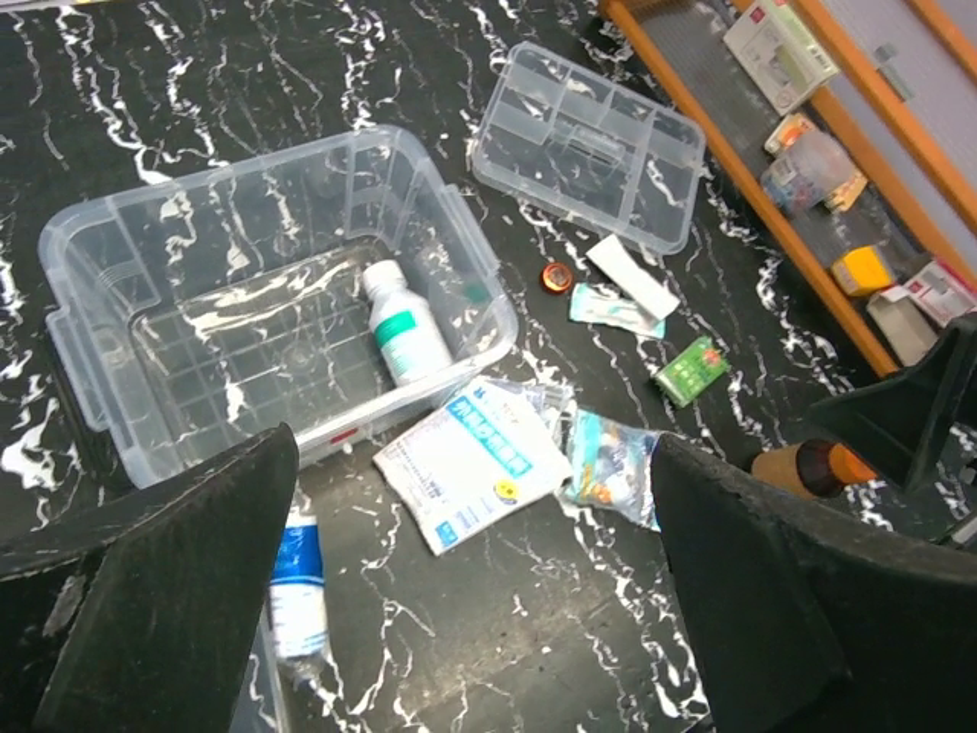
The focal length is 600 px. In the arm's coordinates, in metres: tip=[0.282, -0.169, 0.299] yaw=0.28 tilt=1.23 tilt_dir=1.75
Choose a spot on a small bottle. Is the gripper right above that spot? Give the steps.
Small bottle: at (299, 588)
Spot straight below the gripper: (359, 534)
Error right in the picture ~ -0.036 m
Error up in the picture ~ -0.035 m
Picture right, in the arm's axes = (cos(yaw), sin(yaw)) = (cos(0.28), sin(0.28)) = (0.961, 0.276)
Picture up, in the arm's axes = (-sin(yaw), cos(yaw)) = (-0.276, 0.961)
Move = error right * picture right + error up * picture up = -0.036 * (0.961, 0.276) + (-0.035) * (-0.276, 0.961) = (-0.025, -0.044) m
Target = tip + move = (0.282, -0.169) + (-0.025, -0.044) = (0.257, -0.213) m
Length of the move = sqrt((-0.025)**2 + (-0.044)**2) = 0.051 m
Lined up (within 0.02 m)? 0.051 >= 0.02, so no
